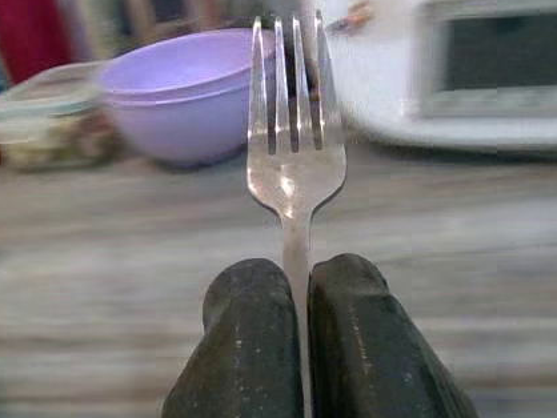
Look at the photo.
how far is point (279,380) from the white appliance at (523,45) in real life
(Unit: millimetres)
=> 340
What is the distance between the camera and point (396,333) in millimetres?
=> 70
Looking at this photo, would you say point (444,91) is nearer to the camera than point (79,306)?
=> no
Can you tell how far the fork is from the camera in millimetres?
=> 127
